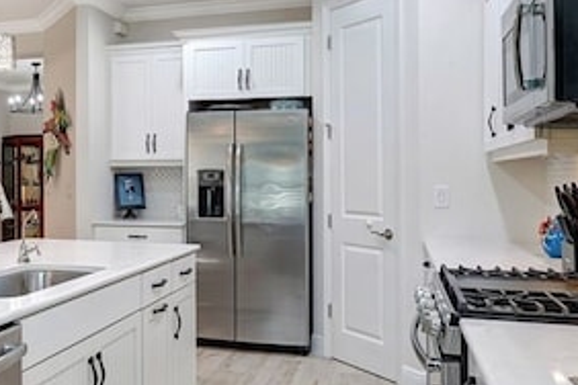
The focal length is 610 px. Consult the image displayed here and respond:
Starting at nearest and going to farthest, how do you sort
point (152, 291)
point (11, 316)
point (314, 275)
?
point (11, 316) < point (152, 291) < point (314, 275)

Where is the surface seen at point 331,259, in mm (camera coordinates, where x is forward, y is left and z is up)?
(4439, -265, -473)

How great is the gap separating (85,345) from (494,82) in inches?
94.6

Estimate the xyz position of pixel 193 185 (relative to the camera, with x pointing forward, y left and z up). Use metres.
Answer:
(4.67, 0.75, 0.05)

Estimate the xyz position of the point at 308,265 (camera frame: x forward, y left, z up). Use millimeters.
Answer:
(4546, -112, -532)

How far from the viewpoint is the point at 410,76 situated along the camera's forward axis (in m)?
3.91

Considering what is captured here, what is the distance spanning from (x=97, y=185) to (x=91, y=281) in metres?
3.00

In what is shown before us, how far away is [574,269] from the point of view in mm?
2517

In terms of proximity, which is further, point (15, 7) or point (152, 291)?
point (15, 7)

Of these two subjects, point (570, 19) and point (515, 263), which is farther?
point (515, 263)

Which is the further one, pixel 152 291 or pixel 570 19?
pixel 152 291

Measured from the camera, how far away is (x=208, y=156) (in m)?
4.65

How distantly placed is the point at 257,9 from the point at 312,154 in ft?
4.92

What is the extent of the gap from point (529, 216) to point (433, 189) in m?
0.53

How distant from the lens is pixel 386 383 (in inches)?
154

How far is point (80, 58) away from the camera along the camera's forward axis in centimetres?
483

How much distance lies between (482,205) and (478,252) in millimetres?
719

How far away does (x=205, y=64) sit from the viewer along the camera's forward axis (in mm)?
4797

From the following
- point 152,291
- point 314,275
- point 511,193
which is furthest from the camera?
point 314,275

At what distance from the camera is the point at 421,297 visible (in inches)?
90.4

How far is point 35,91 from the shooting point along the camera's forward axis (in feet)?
17.2

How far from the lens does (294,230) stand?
14.8 feet

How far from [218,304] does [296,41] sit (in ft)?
6.75
